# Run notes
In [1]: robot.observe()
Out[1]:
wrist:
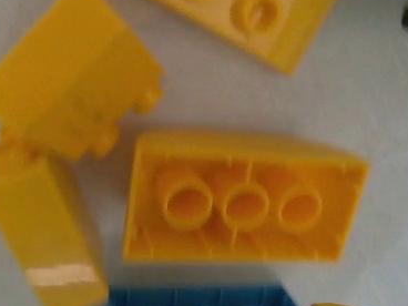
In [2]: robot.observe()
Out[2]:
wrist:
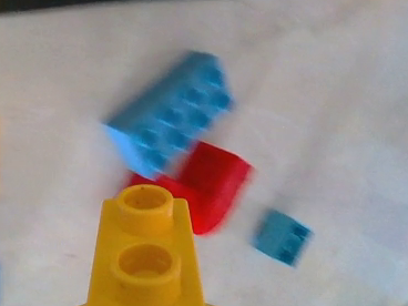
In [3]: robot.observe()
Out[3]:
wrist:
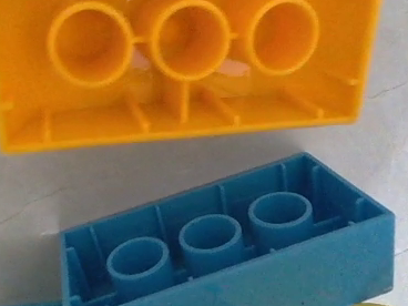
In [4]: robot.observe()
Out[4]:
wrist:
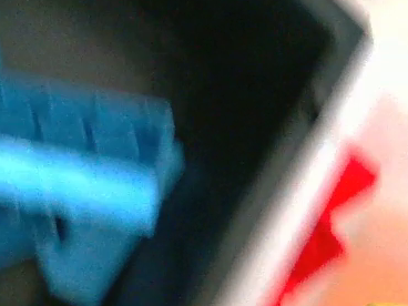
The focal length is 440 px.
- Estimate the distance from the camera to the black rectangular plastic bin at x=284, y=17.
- 5.6 inches
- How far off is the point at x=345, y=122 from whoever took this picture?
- 5.4 inches
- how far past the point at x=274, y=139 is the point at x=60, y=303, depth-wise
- 1.3 inches
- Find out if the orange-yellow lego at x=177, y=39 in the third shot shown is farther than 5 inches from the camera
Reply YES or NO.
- NO
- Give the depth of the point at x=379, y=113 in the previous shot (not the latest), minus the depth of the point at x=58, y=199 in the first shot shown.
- 1.0 inches
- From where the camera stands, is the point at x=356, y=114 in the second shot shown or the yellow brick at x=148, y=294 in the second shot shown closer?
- the yellow brick at x=148, y=294 in the second shot shown
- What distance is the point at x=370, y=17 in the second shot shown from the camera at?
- 13.6 inches
